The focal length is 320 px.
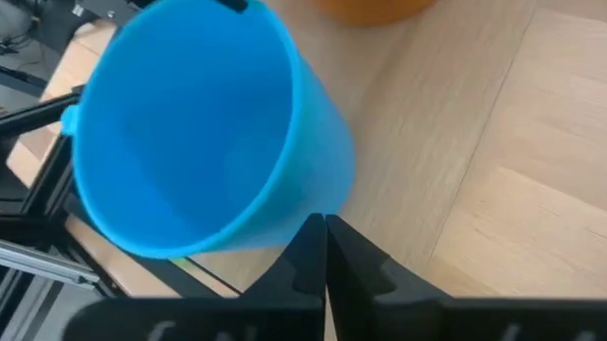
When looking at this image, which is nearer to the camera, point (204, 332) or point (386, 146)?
point (204, 332)

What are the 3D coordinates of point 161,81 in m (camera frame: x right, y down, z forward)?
(-0.061, -0.039, 0.139)

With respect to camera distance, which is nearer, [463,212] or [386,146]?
[386,146]

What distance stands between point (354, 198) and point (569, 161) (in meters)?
0.199

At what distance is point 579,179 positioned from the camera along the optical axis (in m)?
0.253

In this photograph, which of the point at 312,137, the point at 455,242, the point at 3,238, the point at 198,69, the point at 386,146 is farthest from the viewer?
the point at 3,238

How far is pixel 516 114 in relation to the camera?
0.277 m

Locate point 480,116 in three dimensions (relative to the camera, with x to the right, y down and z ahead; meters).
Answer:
(0.090, -0.027, 0.166)

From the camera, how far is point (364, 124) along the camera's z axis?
187 mm

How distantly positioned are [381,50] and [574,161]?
190 mm

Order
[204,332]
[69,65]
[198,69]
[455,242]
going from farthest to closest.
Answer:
1. [69,65]
2. [455,242]
3. [198,69]
4. [204,332]

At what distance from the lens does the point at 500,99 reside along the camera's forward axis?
28.3cm

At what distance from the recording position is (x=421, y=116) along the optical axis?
177 millimetres

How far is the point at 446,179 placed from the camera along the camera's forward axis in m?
0.166

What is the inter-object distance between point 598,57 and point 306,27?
239 millimetres

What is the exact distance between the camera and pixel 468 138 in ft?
0.545

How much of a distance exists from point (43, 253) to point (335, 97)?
0.445m

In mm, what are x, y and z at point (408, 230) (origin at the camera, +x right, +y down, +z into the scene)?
(54, 30, 166)

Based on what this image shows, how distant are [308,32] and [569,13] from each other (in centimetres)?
23.2

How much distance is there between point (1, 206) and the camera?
1.498ft

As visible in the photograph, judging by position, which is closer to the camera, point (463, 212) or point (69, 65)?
point (463, 212)

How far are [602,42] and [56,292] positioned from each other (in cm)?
65.8

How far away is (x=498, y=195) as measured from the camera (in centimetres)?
27.1
